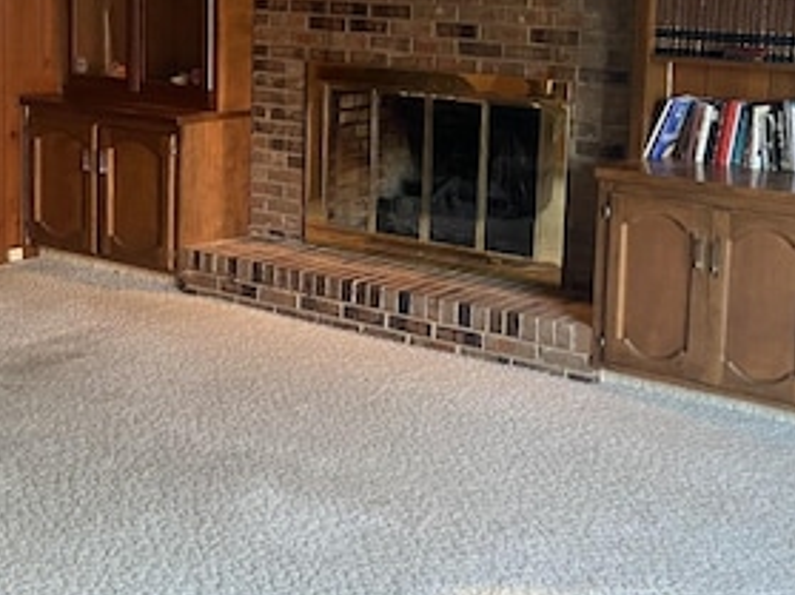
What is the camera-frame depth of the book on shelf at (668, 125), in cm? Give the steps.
Opposite edges: (682, 95), (653, 163)
True size across the line of sight ≈ 26.1 cm
Apparent size = sqrt((682 - 653)^2 + (163 - 95)^2) = 74 px
Focal length ≈ 1360 px
Distance from the camera = focal length * true size / apparent size = 1360 * 26.1 / 74 = 479.7 cm
